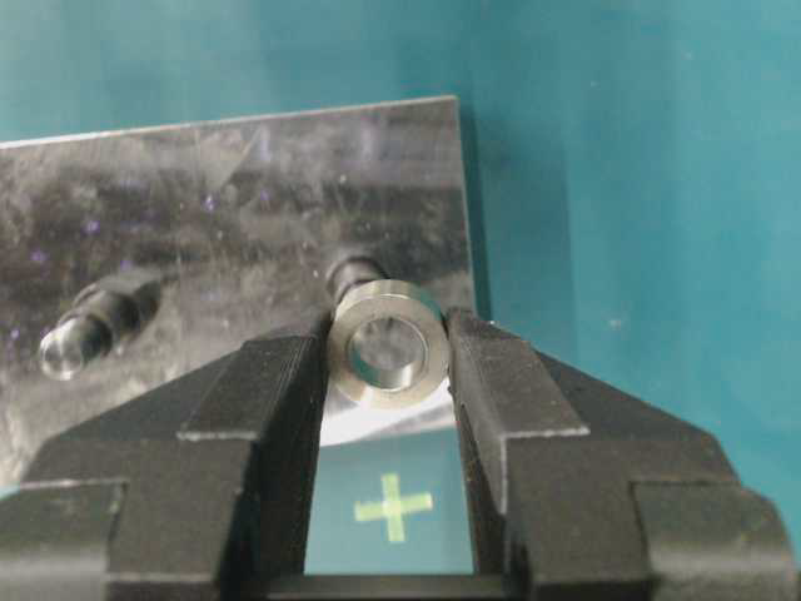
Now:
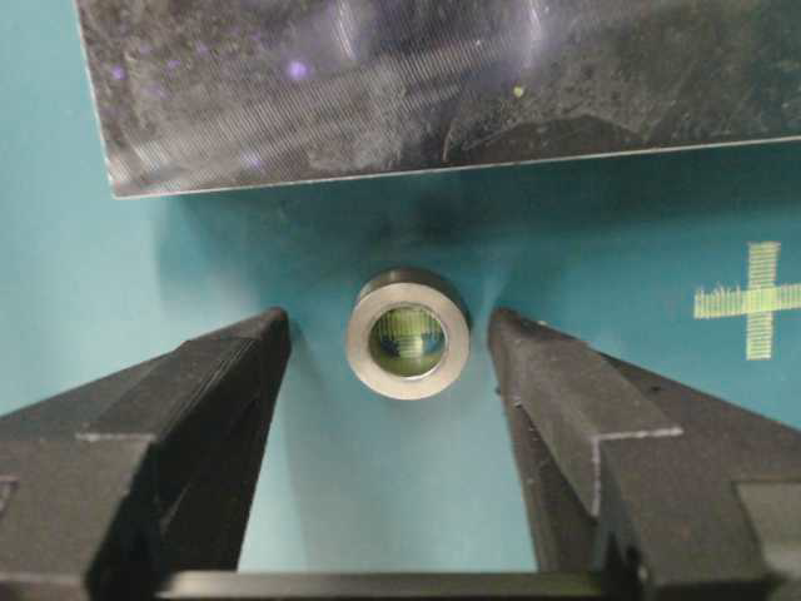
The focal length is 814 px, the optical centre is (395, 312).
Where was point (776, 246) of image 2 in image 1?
[396, 475]
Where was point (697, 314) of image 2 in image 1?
[358, 518]
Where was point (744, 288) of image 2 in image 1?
[382, 500]
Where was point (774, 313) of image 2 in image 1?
[401, 515]
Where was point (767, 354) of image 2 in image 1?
[402, 539]
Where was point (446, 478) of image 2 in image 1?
out of view
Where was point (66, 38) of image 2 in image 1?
out of view
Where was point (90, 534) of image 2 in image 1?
on the gripper
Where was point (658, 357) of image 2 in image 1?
[339, 544]
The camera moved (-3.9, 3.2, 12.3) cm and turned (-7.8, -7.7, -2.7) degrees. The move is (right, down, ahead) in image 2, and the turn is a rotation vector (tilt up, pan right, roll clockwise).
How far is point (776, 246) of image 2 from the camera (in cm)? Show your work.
Match in image 1: (396, 475)
Lens distortion: small
Corrected for the turn = (396, 475) rotated by (7.8, 7.7, 2.7) degrees = (500, 365)
Disparity in x = 500 - 776 = -276 px
Pixels from centre = 500 - 395 = 105 px
Depth = (focal length * move right - pixels from centre * move ahead) / disparity = (814 * (-3.9) - 105 * 12.3) / (-276) = (-3174.6 - 1291.5) / (-276) = -4466.1 / (-276) = 16.2 cm
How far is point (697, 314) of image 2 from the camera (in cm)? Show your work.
Match in image 1: (358, 518)
Lens distortion: small
Corrected for the turn = (358, 518) rotated by (7.8, 7.7, 2.7) degrees = (460, 404)
Disparity in x = 460 - 697 = -237 px
Pixels from centre = 460 - 395 = 65 px
Depth = (focal length * move right - pixels from centre * move ahead) / disparity = (814 * (-3.9) - 65 * 12.3) / (-237) = (-3174.6 - 799.5) / (-237) = -3974.1 / (-237) = 16.8 cm
